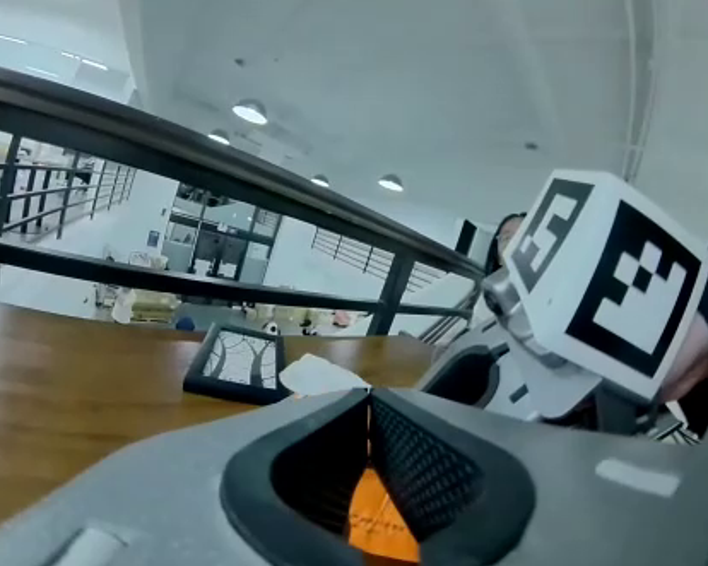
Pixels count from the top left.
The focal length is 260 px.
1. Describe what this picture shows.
A gripper holds something orange near a wooden surface with a small black-framed item on it, beside a dark railing overlooking a bright indoor space, with a second grey device carrying a marker cube on the right.
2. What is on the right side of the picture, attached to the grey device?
A white cube with black-and-white square markers
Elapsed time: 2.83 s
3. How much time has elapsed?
The elapsed time is 2.83 s.
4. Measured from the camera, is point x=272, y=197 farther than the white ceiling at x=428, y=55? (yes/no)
No.
